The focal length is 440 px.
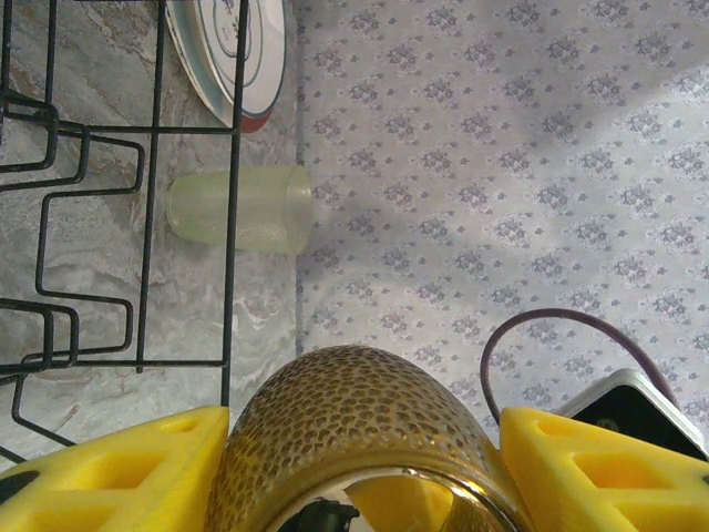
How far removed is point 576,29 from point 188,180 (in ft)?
2.14

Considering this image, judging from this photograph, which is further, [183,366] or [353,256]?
[353,256]

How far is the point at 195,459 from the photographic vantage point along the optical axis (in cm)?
7.1

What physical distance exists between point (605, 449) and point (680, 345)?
81.8 centimetres

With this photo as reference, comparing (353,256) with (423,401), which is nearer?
(423,401)

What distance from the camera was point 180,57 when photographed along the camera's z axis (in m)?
0.37

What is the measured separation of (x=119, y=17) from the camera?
315 mm

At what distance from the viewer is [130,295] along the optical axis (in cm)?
34.2

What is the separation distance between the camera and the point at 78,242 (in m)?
0.29

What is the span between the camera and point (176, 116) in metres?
0.39

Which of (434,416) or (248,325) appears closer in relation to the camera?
(434,416)

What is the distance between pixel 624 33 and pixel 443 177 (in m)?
0.35

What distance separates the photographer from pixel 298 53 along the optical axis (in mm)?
769

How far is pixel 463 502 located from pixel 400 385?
0.02m

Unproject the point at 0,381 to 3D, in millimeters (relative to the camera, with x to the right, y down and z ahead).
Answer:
(-200, 64, 239)

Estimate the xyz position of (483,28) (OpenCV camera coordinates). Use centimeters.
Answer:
(20.3, -39.1, 70.8)

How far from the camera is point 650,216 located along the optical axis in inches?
27.52

